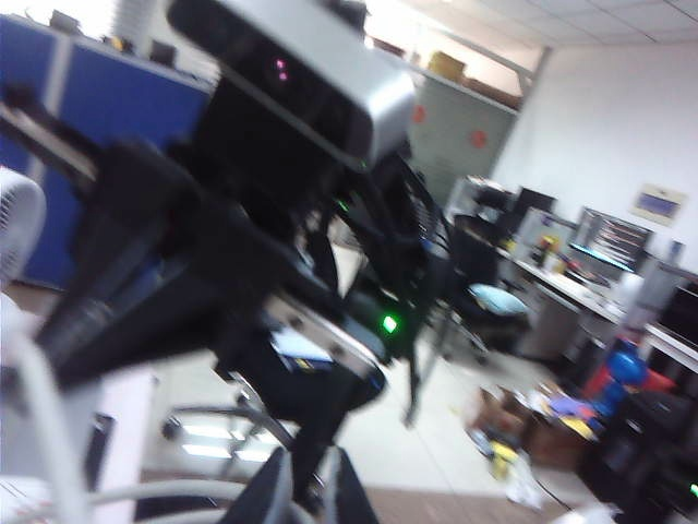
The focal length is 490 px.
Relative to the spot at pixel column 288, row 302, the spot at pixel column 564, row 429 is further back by 2.25m.
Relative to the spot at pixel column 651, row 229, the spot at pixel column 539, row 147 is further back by 1.33m.
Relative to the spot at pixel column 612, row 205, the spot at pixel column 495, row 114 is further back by 1.21m.
